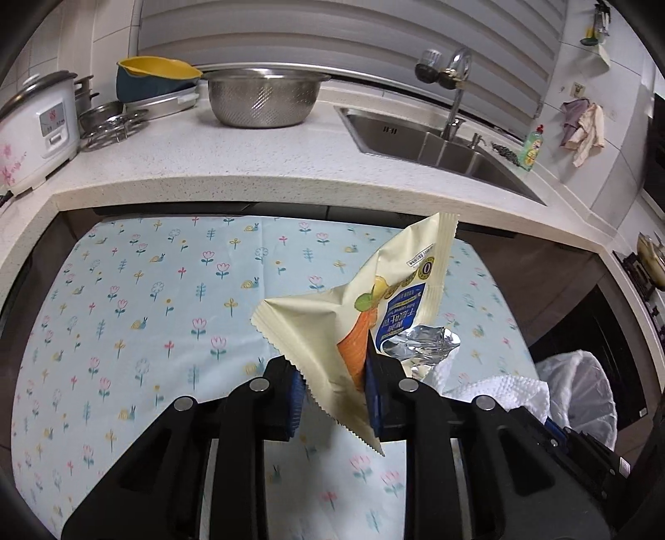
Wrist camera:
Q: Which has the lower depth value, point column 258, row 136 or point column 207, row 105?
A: Point column 258, row 136, it seems.
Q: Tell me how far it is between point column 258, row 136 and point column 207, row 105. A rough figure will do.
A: I get 15 inches.
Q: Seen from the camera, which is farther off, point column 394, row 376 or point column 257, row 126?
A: Point column 257, row 126, I'd say.
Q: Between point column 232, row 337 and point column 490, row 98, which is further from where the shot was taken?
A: Point column 490, row 98 is further.
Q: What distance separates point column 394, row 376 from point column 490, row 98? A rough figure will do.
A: Somewhere around 46 inches.
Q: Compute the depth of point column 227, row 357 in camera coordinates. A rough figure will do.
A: 8 inches or so.
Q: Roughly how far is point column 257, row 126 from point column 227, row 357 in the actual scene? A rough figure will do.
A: ~16 inches
